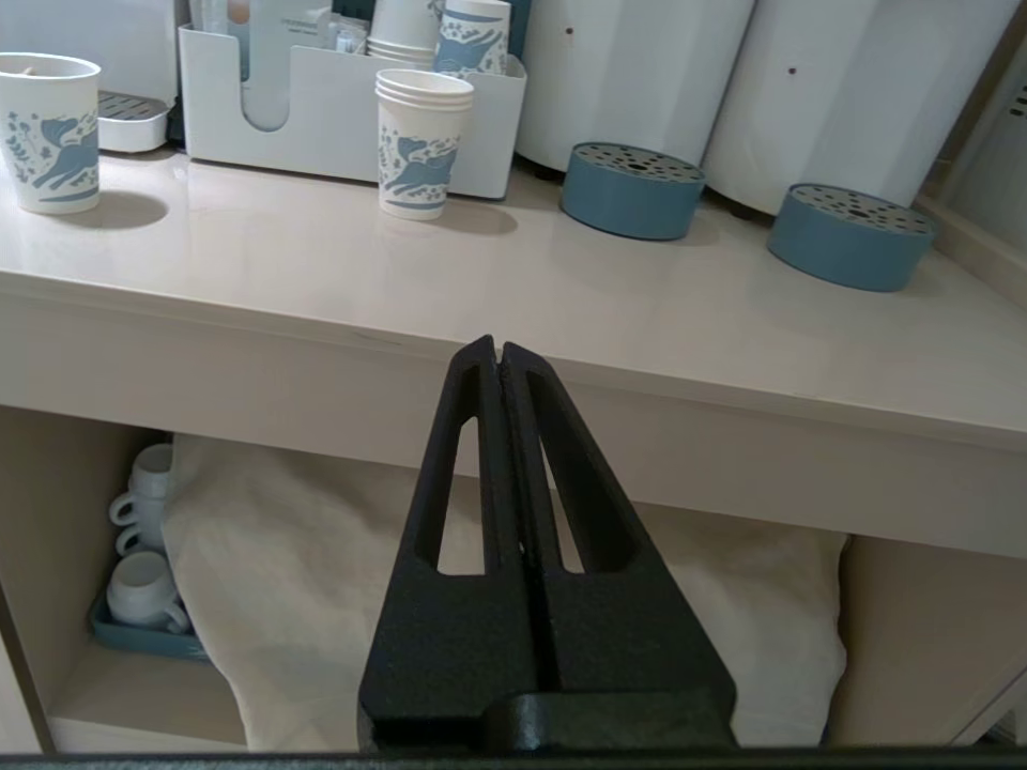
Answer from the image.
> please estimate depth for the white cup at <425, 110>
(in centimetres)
50.0 cm.
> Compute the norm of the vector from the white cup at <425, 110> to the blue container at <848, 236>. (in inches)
Somewhere around 13.7 in.
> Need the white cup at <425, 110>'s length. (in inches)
around 4.3 in
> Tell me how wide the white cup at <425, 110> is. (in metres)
Around 0.059 m across.
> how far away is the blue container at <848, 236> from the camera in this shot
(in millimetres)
Close to 553 mm.
